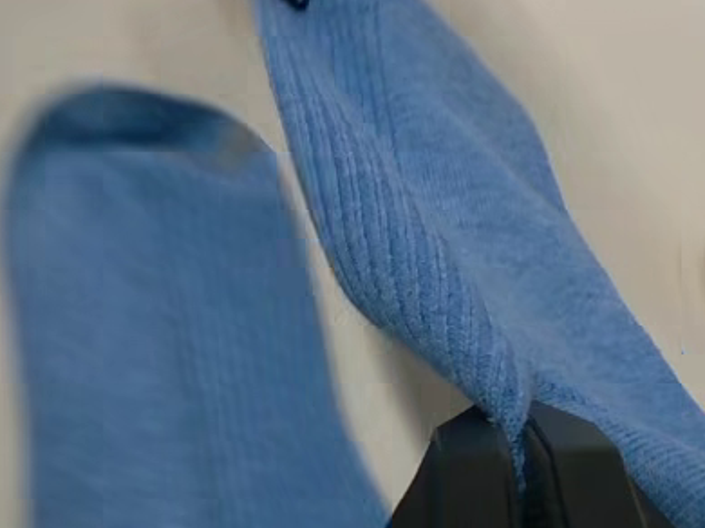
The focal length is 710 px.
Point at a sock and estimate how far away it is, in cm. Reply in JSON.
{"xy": [206, 512], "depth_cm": 15.1}
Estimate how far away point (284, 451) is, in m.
0.16
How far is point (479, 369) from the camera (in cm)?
9.4
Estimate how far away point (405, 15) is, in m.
0.18
